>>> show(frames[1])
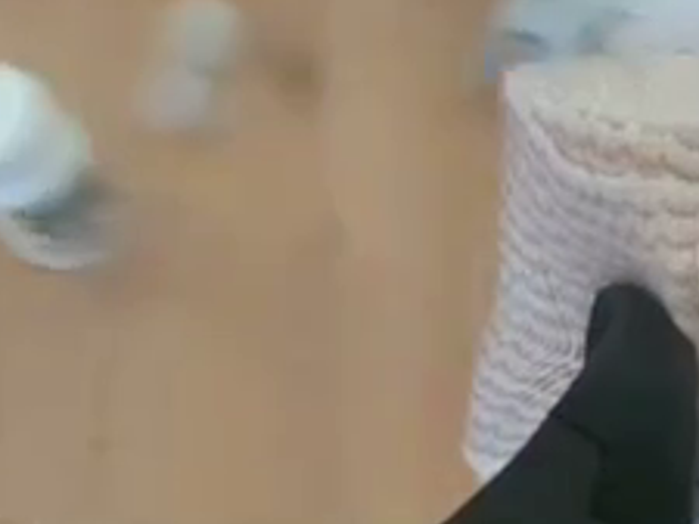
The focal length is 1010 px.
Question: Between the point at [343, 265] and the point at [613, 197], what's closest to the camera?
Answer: The point at [613, 197].

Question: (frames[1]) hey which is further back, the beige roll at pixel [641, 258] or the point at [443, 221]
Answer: The point at [443, 221].

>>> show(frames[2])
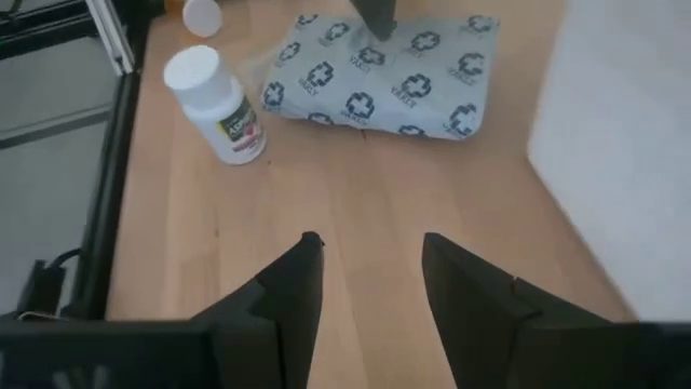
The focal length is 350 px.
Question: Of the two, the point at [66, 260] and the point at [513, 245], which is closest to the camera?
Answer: The point at [513, 245].

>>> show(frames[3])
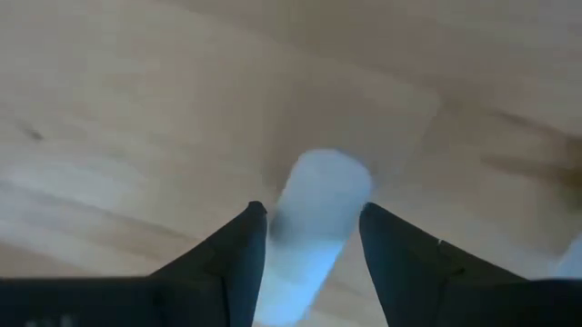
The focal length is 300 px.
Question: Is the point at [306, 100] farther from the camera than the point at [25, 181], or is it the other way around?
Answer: The point at [25, 181].

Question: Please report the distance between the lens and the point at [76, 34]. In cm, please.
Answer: About 9.8 centimeters.

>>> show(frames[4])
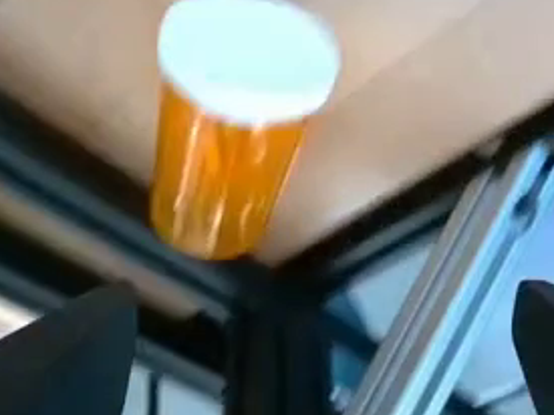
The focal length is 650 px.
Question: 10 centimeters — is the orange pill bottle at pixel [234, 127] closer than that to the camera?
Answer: No.

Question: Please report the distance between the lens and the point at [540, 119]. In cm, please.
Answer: About 22.1 centimeters.

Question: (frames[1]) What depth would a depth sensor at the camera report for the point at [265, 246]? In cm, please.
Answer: About 46.1 centimeters.

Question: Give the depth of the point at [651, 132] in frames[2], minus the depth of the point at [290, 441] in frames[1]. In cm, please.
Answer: -26.9 centimeters.

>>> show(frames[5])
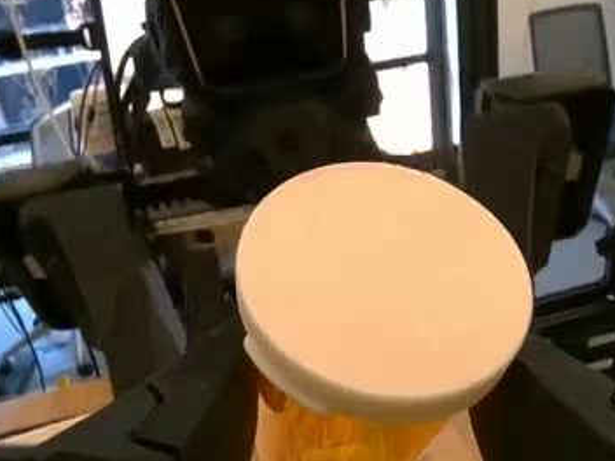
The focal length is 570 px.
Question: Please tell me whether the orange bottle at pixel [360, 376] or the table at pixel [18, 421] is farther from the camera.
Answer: The table.

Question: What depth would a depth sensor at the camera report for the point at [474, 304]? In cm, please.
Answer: About 8.5 centimeters.

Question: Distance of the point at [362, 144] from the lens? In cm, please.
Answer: About 18.2 centimeters.

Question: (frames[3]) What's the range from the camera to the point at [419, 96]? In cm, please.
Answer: About 8.7 centimeters.

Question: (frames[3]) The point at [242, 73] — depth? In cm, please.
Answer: About 9.4 centimeters.

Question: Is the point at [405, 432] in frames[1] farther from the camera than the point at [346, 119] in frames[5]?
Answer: Yes.

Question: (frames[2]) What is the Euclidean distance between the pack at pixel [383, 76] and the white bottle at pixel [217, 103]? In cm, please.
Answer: About 12.9 centimeters.

